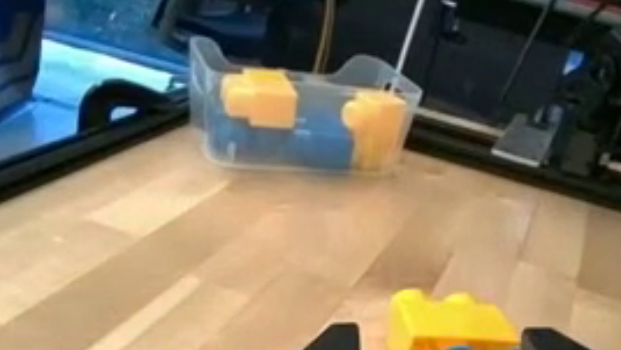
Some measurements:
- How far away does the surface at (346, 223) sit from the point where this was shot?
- Somewhere near 23.1 in.
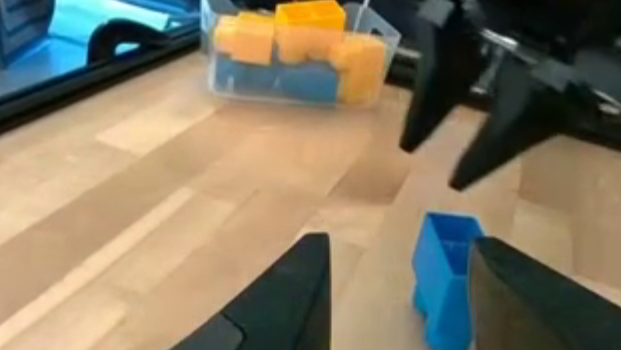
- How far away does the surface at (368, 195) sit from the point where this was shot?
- Somewhere near 20.3 in.
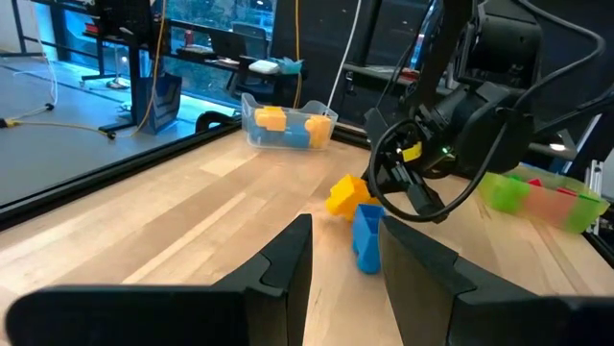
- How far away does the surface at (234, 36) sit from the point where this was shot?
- Somewhere near 90.1 in.
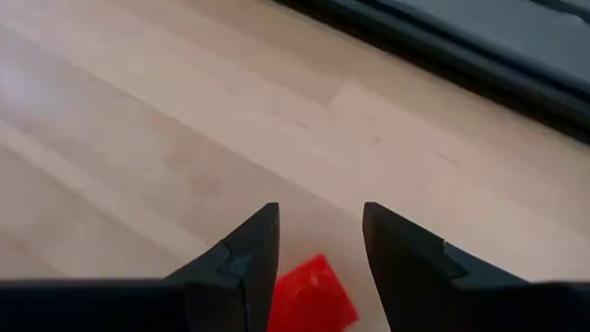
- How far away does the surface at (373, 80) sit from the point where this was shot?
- Somewhere near 7.2 in.
